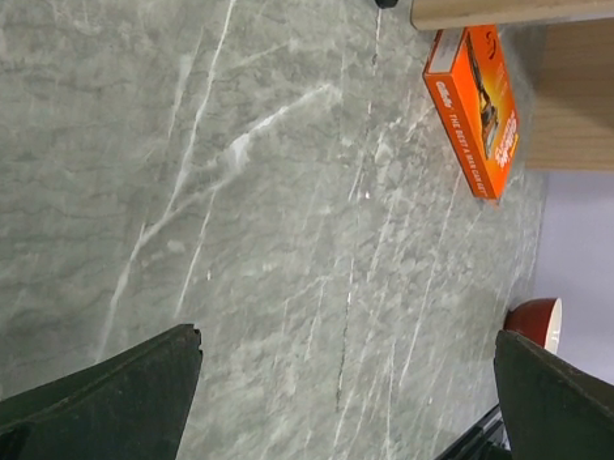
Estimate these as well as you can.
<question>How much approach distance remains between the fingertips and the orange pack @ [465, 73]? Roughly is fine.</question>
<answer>Around 30cm to go.</answer>
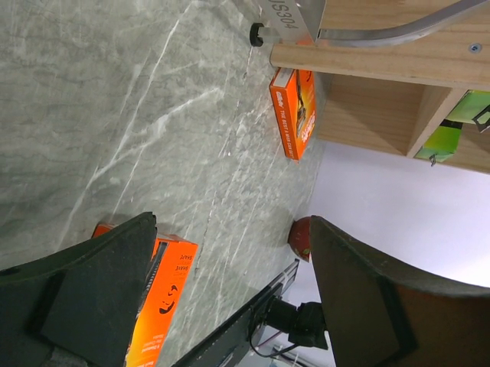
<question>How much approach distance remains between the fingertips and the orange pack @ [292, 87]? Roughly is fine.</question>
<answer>Around 27cm to go.</answer>
